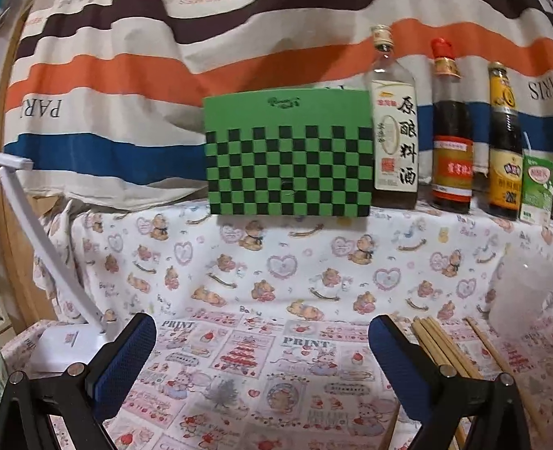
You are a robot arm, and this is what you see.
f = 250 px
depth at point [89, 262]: 325mm
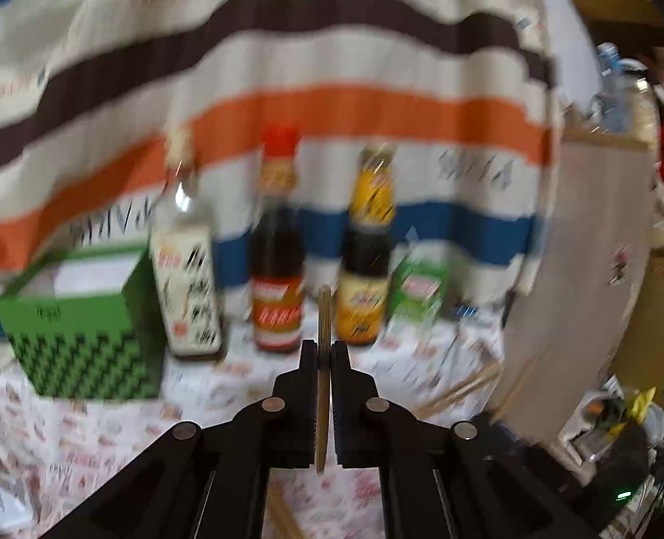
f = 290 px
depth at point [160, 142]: 264mm
